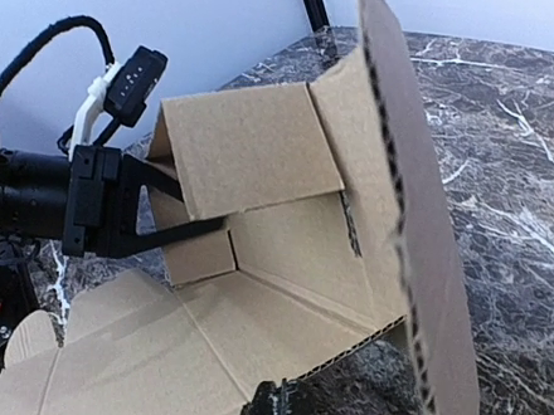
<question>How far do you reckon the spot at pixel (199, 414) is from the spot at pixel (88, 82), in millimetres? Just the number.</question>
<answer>634</answer>
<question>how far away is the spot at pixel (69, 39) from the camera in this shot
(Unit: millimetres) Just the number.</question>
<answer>590</answer>
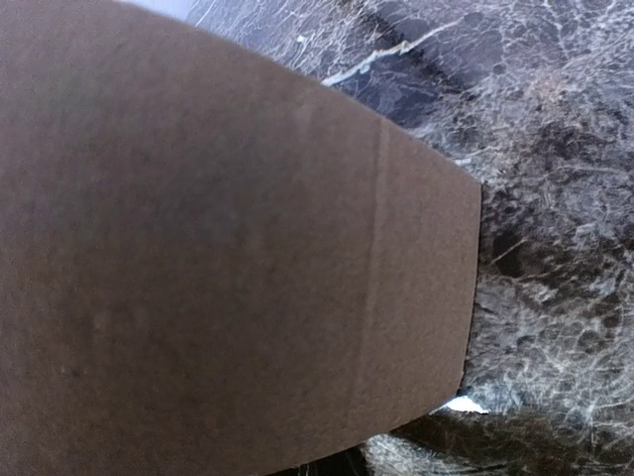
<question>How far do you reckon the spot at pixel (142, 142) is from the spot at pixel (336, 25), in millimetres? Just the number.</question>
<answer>129</answer>
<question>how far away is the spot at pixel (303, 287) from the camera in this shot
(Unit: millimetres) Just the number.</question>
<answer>39</answer>
